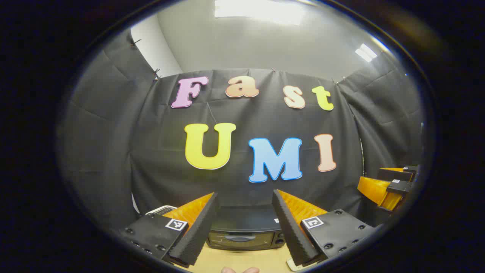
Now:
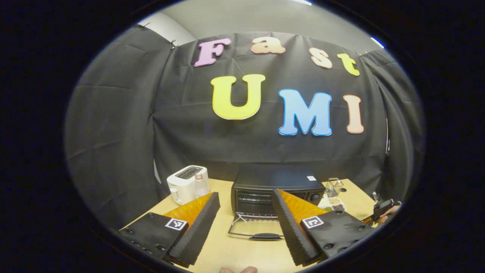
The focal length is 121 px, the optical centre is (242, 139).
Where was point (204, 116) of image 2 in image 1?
[178, 162]
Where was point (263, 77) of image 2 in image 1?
[233, 126]
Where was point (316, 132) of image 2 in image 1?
[286, 177]
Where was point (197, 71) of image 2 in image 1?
[174, 113]
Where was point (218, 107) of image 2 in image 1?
[190, 156]
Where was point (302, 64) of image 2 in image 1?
[274, 107]
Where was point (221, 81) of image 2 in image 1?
[194, 129]
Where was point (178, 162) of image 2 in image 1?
[155, 200]
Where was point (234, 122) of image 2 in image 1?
[206, 170]
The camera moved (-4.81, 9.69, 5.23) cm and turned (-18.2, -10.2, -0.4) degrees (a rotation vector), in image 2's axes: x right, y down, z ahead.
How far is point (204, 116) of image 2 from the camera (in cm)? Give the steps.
Match in image 1: (178, 162)
Lens distortion: too large to triangulate
Depth ~ 74.7 cm
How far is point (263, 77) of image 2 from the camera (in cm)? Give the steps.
Match in image 1: (233, 126)
Lens distortion: too large to triangulate
Depth ~ 65.6 cm
